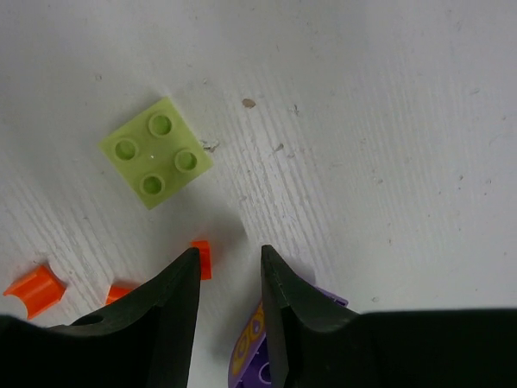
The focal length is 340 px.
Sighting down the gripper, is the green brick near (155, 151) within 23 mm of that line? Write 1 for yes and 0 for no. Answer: 0
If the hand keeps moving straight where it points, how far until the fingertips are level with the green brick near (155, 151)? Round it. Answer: 0.02 m or so.
